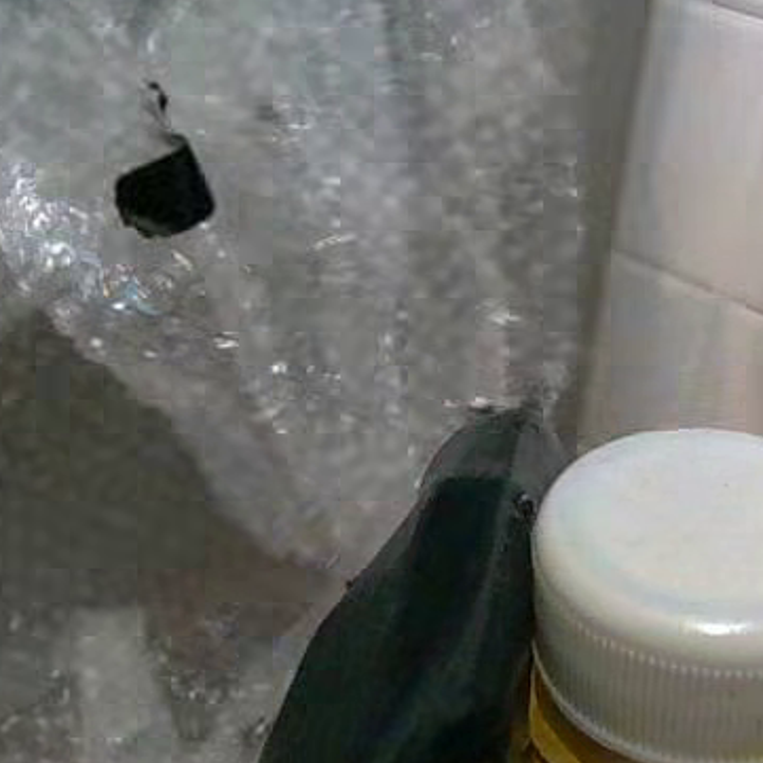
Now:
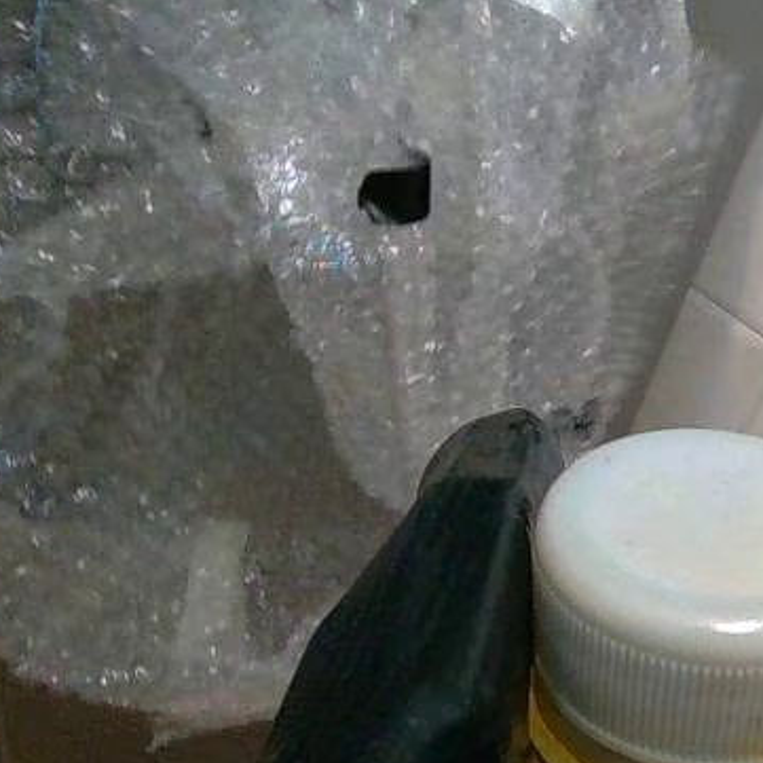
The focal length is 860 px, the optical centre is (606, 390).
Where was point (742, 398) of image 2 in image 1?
[689, 353]
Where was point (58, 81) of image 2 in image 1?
out of view
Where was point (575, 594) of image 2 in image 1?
moved
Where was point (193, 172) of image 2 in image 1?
out of view
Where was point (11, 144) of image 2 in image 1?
out of view
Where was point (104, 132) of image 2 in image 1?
out of view
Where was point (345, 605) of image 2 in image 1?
on the gripper
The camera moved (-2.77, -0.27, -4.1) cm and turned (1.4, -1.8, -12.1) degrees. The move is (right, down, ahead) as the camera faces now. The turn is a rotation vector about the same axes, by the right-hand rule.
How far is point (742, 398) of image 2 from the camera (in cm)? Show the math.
In image 1: (689, 353)
Lens distortion: small
Corrected for the turn = (689, 353) rotated by (-1.4, 1.8, 12.1) degrees = (720, 395)
Parallax in x = 720 - 742 = -22 px
Pixels from centre = 720 - 606 = 114 px
Depth = (focal length * move right - pixels from centre * move ahead) / parallax = (860 * (-2.77) - 114 * (-4.1)) / (-22) = (-2382.2 - (-467.4)) / (-22) = -1914.8 / (-22) = 87.0 cm
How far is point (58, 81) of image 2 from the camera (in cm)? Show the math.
In image 1: out of view, so can't triangulate
Depth: about 22.5 cm
